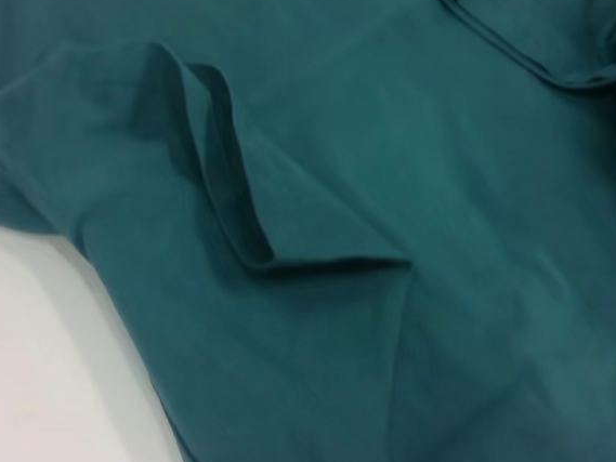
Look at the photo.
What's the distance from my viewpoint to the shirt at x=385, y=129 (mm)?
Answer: I'd estimate 328 mm.
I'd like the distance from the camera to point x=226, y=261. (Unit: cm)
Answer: Its depth is about 26.8 cm.
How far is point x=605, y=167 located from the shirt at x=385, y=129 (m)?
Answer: Straight line: 0.114 m.
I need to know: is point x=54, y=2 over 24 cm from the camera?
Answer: Yes.
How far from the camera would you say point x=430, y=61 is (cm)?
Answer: 36.5 cm from the camera.
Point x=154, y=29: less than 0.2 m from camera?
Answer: No.
